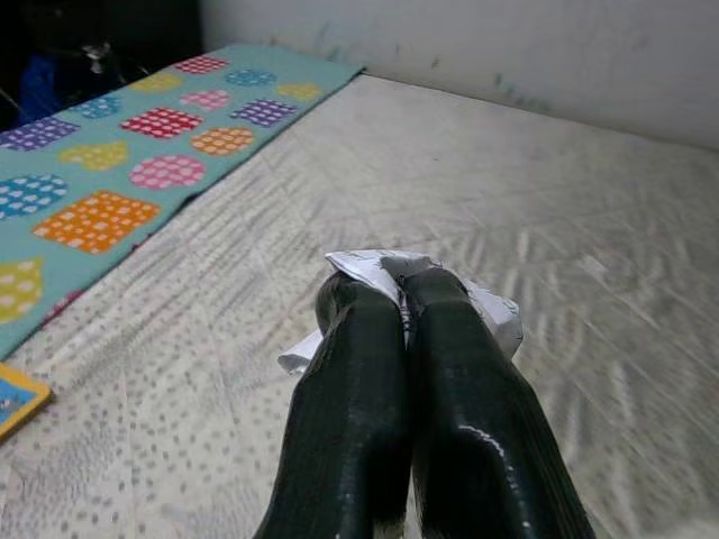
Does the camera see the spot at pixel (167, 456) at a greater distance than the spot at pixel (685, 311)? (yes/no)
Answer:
No
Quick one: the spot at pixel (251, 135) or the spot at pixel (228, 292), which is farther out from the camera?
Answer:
spot at pixel (251, 135)
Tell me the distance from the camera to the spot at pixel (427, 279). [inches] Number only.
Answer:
3.5
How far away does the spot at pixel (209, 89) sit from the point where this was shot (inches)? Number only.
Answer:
45.3
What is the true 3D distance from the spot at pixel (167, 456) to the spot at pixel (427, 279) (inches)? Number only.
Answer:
17.5
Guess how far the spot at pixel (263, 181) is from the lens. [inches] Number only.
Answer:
33.4
